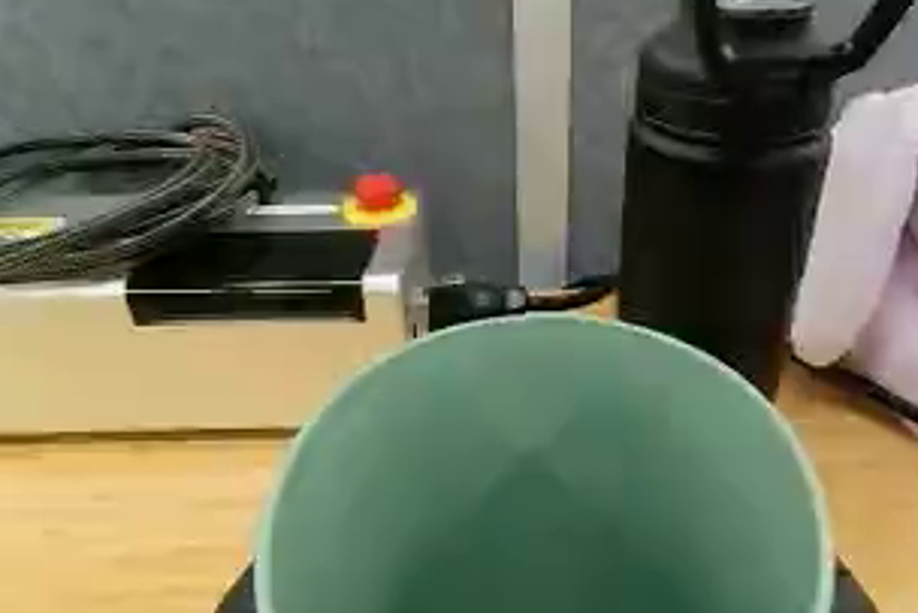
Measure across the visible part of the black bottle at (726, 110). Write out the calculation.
Actual size ≈ 7.0 cm
Opposite edges: (637, 77), (830, 149)
Size in the image = √((830 - 637)² + (149 - 77)²) = 206 px
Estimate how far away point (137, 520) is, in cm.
37.3
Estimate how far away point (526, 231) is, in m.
0.608
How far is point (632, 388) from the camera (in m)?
0.125
